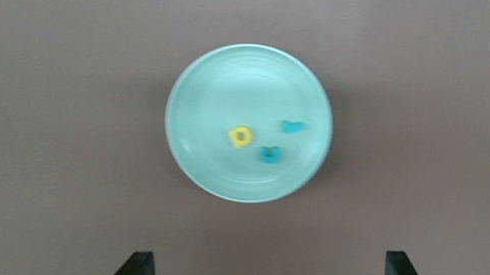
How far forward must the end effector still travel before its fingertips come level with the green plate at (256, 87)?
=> Estimated 32.8cm.
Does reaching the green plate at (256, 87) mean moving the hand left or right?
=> The green plate at (256, 87)? left.
